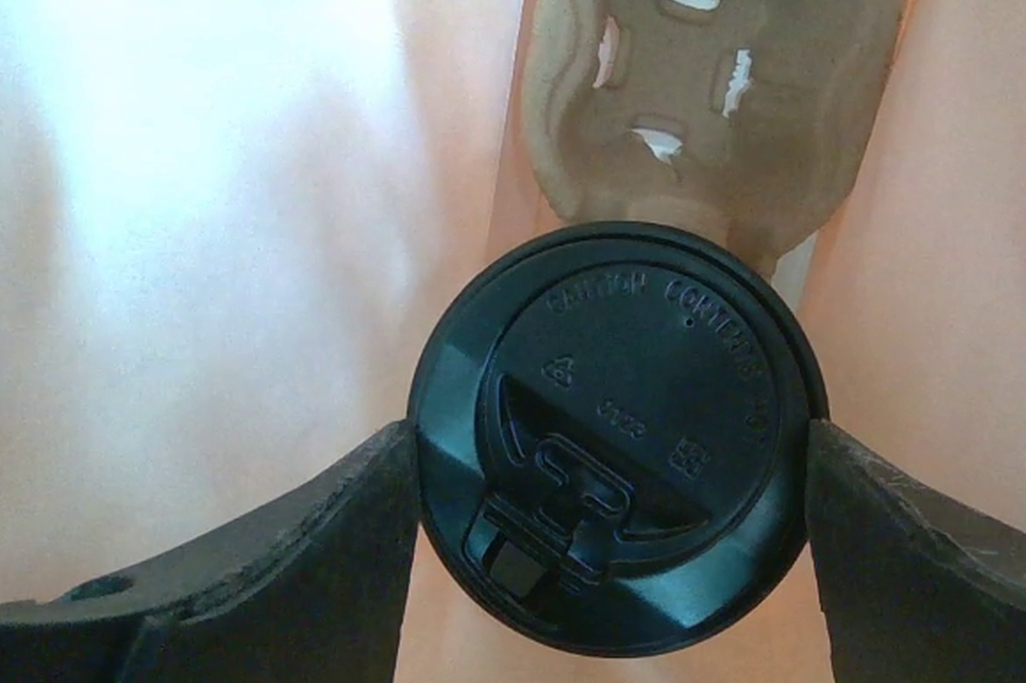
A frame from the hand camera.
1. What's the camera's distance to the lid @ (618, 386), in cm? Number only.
13.7
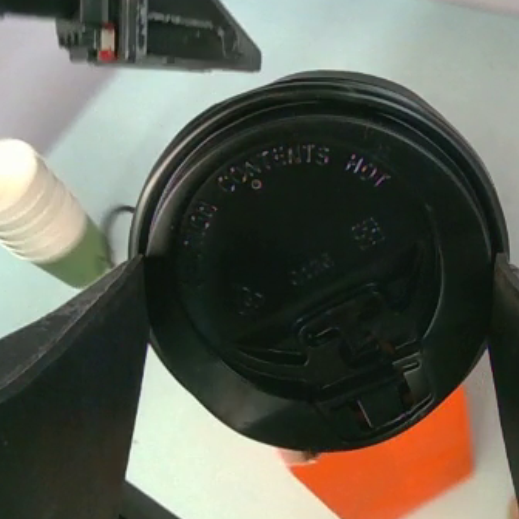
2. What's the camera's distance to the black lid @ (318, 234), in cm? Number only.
14.7
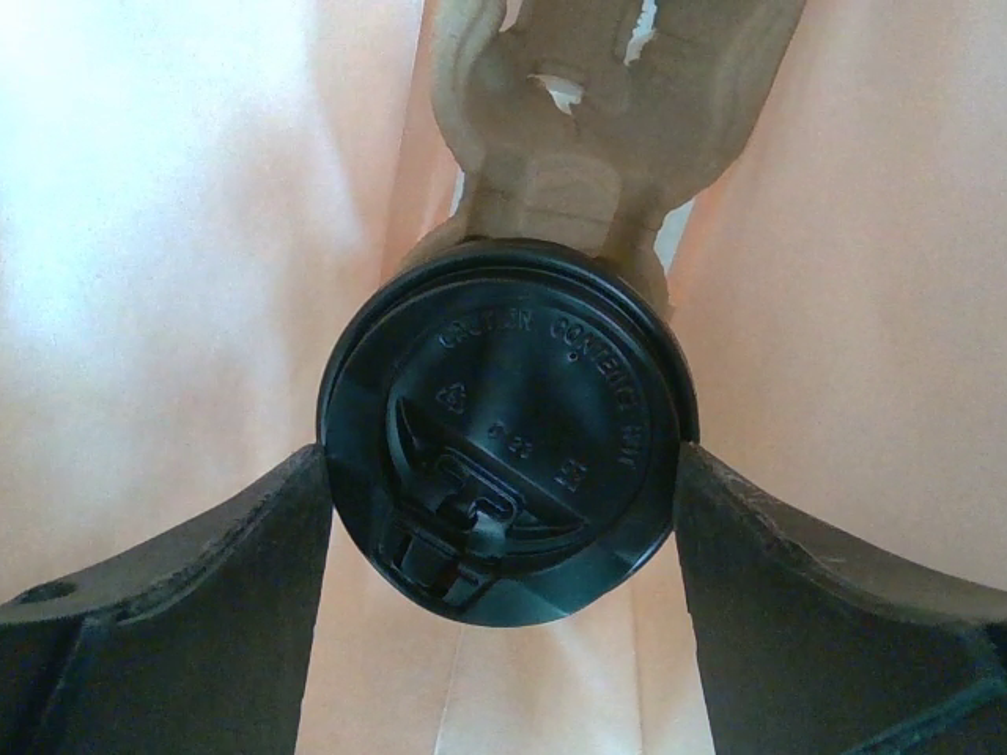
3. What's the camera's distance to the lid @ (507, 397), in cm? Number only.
14.4
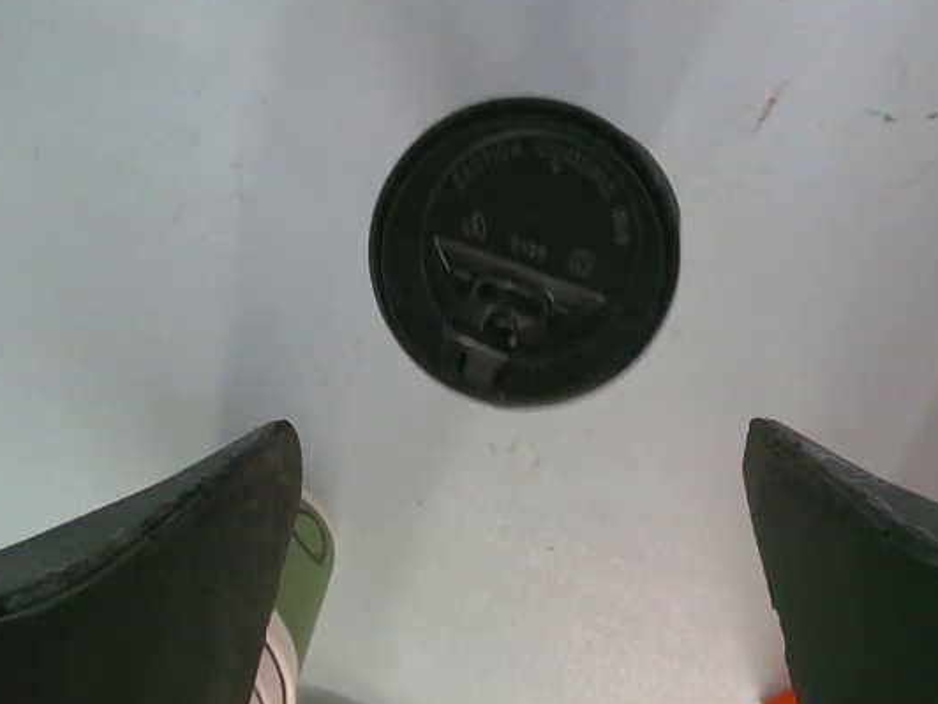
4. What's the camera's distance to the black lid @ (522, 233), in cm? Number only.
20.9
